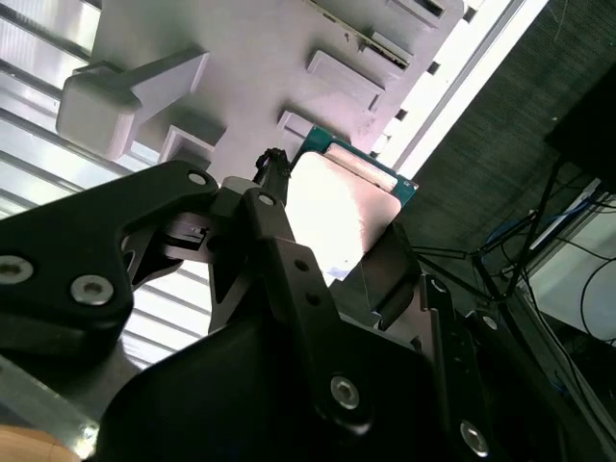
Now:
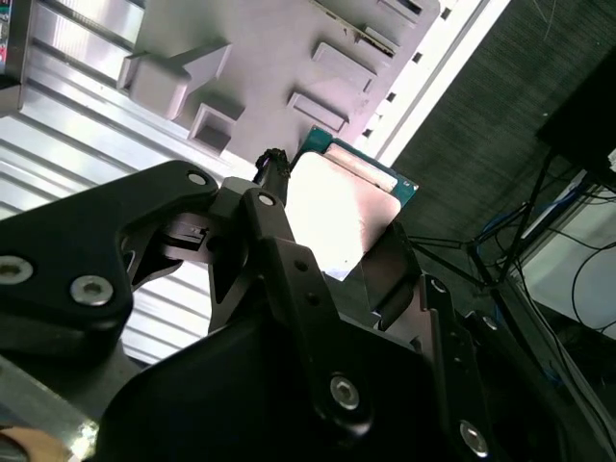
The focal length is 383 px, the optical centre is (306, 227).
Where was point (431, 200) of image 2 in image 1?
[434, 208]
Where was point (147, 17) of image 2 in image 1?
[104, 21]
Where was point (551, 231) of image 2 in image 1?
[559, 240]
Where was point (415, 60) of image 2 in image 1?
[431, 71]
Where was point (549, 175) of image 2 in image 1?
[558, 182]
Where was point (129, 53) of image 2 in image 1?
[84, 63]
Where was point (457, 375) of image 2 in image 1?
on the gripper
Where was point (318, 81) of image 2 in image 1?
[314, 96]
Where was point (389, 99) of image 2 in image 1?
[399, 117]
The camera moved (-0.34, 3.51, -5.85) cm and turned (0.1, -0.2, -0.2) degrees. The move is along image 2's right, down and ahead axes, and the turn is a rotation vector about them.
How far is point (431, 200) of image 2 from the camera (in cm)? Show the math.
Match in image 1: (434, 208)
Lens distortion: small
Corrected for the turn = (434, 208) rotated by (-0.1, 0.2, 0.2) degrees = (436, 209)
Shift in y = 209 − 200 = 9 px, too small to triangulate
Depth by eye ≈ 133.4 cm
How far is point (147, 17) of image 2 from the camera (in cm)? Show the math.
Match in image 1: (104, 21)
Lens distortion: small
Corrected for the turn = (104, 21) rotated by (-0.1, 0.2, 0.2) degrees = (107, 22)
Shift in x = 107 − 147 = -40 px
Pixels from centre = 107 − 306 = -199 px
Depth = (focal length × move right − pixels from centre × move ahead) / shift = (383 × (-0.34) − (-199) × (-5.85)) / (-40) = (-130.22 − 1164.15) / (-40) = -1294.37 / (-40) = 32.4 cm
